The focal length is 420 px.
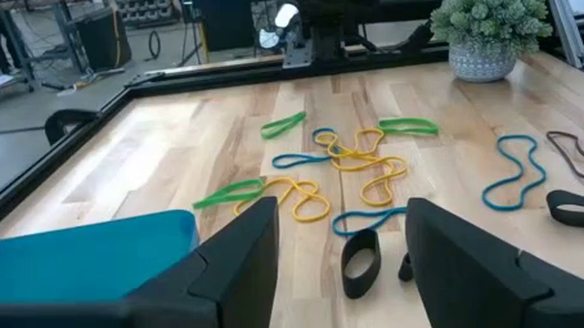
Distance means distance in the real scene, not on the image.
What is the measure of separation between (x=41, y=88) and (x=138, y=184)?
3.147 meters

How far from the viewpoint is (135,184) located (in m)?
0.363

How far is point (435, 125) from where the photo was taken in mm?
364

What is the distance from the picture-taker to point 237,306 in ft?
0.221

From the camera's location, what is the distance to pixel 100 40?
326.9 centimetres

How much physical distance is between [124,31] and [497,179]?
3.592 metres

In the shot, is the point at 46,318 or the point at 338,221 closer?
the point at 46,318

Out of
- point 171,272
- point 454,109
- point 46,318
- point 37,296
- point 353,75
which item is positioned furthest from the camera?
point 353,75

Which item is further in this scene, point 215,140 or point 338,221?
point 215,140

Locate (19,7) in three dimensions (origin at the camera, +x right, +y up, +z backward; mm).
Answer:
(-2104, 1216, -3207)

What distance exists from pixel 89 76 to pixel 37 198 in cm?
316.6

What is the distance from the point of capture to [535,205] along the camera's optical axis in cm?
27.3

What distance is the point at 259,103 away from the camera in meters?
0.454

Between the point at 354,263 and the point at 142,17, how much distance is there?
376.6 centimetres

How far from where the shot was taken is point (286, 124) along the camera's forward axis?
407 millimetres

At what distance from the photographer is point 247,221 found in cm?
9.0

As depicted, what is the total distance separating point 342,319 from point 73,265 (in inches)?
7.36

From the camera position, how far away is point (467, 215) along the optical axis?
27.5cm

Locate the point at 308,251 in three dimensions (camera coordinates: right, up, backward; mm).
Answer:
(11, -56, -272)

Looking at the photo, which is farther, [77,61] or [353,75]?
[77,61]

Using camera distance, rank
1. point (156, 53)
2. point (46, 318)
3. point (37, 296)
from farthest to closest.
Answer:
point (156, 53) > point (37, 296) > point (46, 318)

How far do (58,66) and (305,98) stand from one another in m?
3.666

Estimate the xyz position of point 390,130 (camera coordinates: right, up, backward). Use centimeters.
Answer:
(8.8, 3.0, -37.0)
